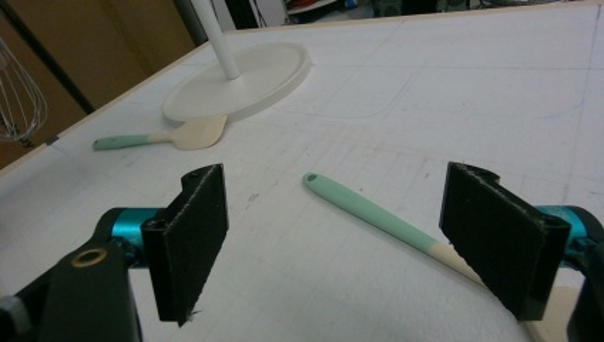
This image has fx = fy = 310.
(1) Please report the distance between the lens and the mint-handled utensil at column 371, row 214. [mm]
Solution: Approximately 190 mm.
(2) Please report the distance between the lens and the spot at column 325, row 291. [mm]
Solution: Approximately 167 mm.
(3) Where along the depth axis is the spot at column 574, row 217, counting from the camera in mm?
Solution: Approximately 71 mm.
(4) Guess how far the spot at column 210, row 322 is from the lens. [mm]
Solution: Approximately 173 mm.
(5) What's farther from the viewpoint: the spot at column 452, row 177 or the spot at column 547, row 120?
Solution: The spot at column 547, row 120.
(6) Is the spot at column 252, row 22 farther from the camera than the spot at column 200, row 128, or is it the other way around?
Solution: The spot at column 252, row 22.
